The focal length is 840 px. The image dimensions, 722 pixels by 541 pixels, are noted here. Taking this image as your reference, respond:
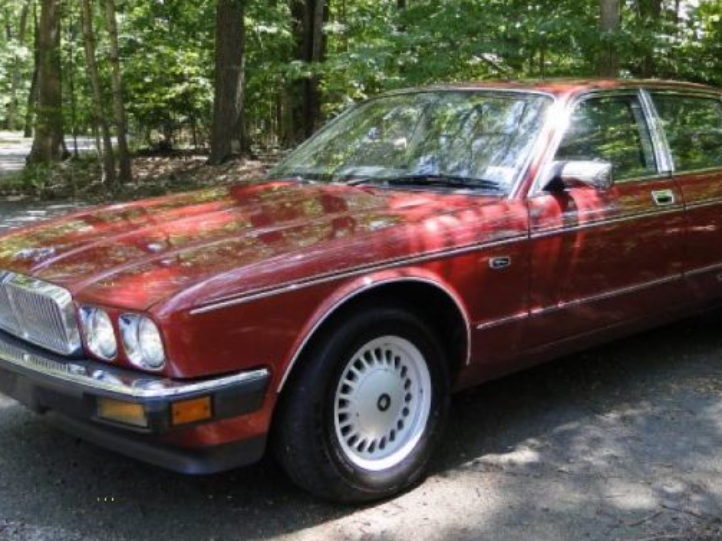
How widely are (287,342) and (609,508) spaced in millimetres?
1381

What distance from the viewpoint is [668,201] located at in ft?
14.3

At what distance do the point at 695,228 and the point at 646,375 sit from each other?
2.84ft

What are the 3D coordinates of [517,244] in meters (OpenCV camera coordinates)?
(0.67, -0.11, 3.62)

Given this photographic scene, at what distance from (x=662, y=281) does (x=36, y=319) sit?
3029 mm

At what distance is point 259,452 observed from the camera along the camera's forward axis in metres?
2.96

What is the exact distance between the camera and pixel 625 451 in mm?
3735

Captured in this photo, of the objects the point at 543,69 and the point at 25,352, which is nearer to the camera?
the point at 25,352

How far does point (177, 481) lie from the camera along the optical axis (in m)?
3.50

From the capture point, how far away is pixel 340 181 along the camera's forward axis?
417cm

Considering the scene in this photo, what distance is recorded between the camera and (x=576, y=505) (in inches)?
128

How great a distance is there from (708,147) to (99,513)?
12.4 feet

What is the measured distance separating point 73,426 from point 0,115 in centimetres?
4973

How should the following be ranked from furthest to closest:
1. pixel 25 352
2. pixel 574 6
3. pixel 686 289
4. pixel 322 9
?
pixel 322 9 → pixel 574 6 → pixel 686 289 → pixel 25 352

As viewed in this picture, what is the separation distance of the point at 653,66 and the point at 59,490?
10.2 m

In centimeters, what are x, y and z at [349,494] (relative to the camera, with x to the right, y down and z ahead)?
(-4, 82, 319)

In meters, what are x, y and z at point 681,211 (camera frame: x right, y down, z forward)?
(1.70, -0.31, 4.42)

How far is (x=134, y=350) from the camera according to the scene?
2811 mm

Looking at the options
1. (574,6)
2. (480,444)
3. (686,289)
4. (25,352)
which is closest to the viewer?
(25,352)

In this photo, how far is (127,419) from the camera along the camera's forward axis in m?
2.79

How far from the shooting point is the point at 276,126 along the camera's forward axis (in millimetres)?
23506

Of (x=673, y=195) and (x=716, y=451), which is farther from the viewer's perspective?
(x=673, y=195)

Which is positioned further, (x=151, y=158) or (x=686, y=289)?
(x=151, y=158)
